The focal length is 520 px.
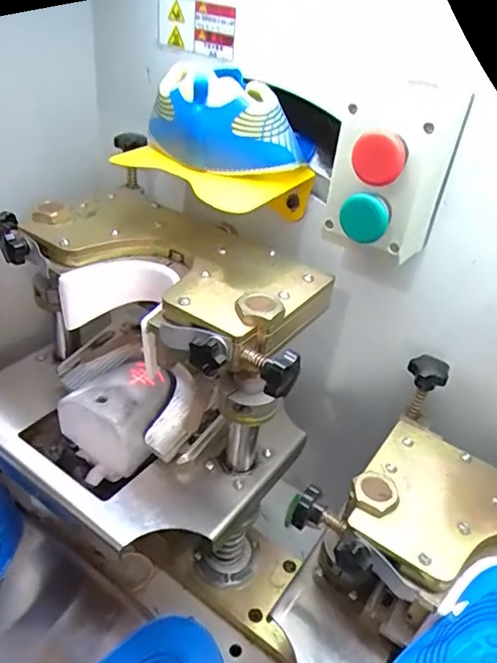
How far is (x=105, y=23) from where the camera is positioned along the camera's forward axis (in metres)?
0.547

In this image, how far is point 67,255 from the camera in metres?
0.459

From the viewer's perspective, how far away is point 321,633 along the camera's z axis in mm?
429

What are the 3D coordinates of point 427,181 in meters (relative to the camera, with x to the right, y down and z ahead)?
(0.133, -0.112, 0.390)

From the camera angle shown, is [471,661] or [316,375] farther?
[316,375]

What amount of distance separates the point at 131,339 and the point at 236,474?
19.1cm

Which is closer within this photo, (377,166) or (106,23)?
(377,166)

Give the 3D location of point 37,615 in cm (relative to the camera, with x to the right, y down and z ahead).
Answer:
(-28.8, 38.7, 71.5)

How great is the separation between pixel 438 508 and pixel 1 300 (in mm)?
464

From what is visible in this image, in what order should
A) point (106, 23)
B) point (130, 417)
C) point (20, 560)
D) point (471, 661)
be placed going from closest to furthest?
point (471, 661), point (130, 417), point (106, 23), point (20, 560)

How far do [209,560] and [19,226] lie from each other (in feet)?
1.318

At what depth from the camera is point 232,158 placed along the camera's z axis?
0.438m

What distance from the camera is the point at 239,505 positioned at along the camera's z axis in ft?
1.544

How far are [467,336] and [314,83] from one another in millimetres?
282

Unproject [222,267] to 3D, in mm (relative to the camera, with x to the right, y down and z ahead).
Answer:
(-25, -59, 488)

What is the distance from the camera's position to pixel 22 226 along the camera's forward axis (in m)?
0.491

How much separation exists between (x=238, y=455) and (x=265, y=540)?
0.680 feet

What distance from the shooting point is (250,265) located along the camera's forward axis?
0.484m

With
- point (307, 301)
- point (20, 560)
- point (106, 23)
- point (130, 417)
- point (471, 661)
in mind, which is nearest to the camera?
point (471, 661)

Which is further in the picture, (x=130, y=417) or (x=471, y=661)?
(x=130, y=417)

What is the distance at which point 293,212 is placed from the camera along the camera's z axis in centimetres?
51.7

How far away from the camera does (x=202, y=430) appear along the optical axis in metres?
0.504

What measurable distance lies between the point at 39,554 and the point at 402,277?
0.631 m
